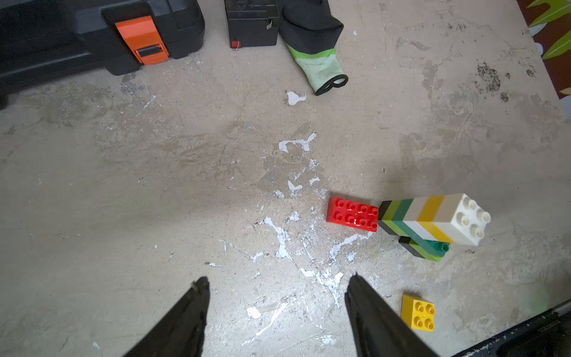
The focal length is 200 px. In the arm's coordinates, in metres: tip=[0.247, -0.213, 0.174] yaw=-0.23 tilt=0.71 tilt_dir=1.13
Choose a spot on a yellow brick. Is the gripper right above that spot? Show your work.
Yellow brick: at (419, 310)
Spot straight below the gripper: (260, 247)
Error right in the picture: about 0.203 m
Error up in the picture: about -0.075 m
Picture right, in the arm's axes = (cos(yaw), sin(yaw)) = (cos(-0.23), sin(-0.23)) = (0.974, -0.228)
Picture up, in the arm's axes = (-sin(yaw), cos(yaw)) = (0.228, 0.974)
Move = error right * picture right + error up * picture up = 0.203 * (0.974, -0.228) + (-0.075) * (0.228, 0.974) = (0.181, -0.119) m
Target = tip + move = (0.247, -0.213) + (0.181, -0.119) = (0.428, -0.332) m
Distance to move = sqrt(0.181^2 + (-0.119)^2) = 0.217 m
Lined up (within 0.02 m)? 0.217 >= 0.02, so no
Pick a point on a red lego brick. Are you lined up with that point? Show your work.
Red lego brick: at (349, 213)
Spot straight below the gripper: (260, 247)
Error right in the picture: about 0.114 m
Error up in the picture: about 0.039 m
Picture right, in the arm's axes = (cos(yaw), sin(yaw)) = (cos(-0.23), sin(-0.23)) = (0.974, -0.228)
Picture up, in the arm's axes = (-sin(yaw), cos(yaw)) = (0.228, 0.974)
Move = error right * picture right + error up * picture up = 0.114 * (0.974, -0.228) + 0.039 * (0.228, 0.974) = (0.120, 0.012) m
Target = tip + move = (0.247, -0.213) + (0.120, 0.012) = (0.367, -0.201) m
Distance to move = sqrt(0.120^2 + 0.012^2) = 0.121 m
Lined up (within 0.02 m)? 0.121 >= 0.02, so no
